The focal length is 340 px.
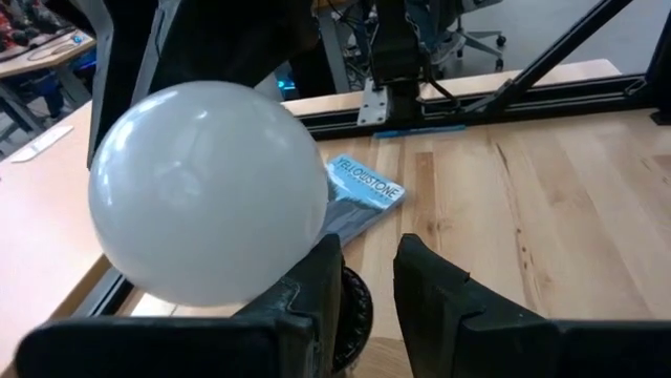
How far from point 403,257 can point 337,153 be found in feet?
1.656

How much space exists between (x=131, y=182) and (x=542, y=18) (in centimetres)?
311.1

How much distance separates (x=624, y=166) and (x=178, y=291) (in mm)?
516

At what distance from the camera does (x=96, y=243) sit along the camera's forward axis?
1.927 feet

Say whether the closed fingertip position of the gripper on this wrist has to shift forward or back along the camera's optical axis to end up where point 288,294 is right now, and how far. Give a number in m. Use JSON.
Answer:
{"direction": "back", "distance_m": 0.043}

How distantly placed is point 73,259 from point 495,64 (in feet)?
7.696

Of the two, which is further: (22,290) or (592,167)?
(22,290)

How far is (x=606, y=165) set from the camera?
42.4 cm

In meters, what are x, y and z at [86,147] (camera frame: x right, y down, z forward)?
(-0.711, -0.125, 0.951)

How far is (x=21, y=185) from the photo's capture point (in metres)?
0.851

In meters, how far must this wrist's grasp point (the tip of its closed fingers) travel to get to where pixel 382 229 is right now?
0.332

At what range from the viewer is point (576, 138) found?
1.560 feet

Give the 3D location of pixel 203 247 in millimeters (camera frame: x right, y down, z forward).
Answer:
(-34, 14, 87)

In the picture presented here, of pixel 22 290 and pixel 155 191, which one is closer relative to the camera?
pixel 155 191

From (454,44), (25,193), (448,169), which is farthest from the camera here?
(454,44)

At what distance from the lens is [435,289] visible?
0.222 ft

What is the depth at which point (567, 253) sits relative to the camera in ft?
1.139

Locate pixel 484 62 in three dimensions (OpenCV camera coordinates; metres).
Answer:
(0.983, -0.862, 2.254)

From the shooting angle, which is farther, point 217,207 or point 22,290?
point 22,290

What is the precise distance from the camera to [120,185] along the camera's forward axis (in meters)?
0.084

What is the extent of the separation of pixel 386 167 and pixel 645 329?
19.52 inches

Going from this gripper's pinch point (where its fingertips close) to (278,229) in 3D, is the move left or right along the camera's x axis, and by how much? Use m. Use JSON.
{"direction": "left", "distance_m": 0.026}

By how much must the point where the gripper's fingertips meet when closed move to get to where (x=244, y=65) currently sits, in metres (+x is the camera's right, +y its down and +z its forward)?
(-0.047, -0.069, 0.024)

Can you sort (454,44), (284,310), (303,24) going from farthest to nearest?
(454,44)
(303,24)
(284,310)

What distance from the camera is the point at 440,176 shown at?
48.2 cm

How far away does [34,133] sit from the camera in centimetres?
281.2
